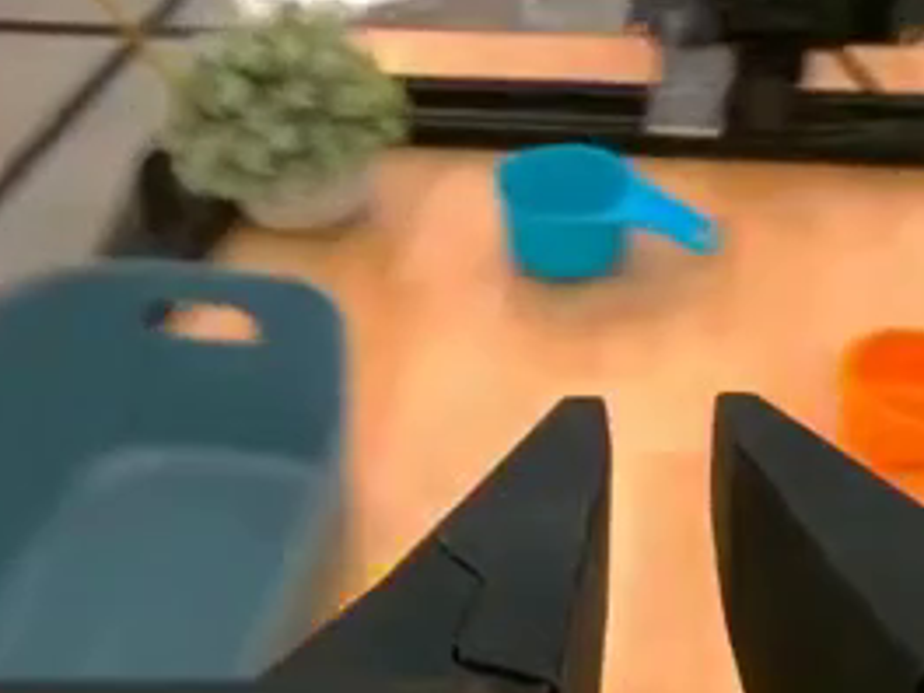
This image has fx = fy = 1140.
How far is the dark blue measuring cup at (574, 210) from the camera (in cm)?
68.4
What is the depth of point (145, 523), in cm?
56.7
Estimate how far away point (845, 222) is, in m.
0.748
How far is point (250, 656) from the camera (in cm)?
43.4
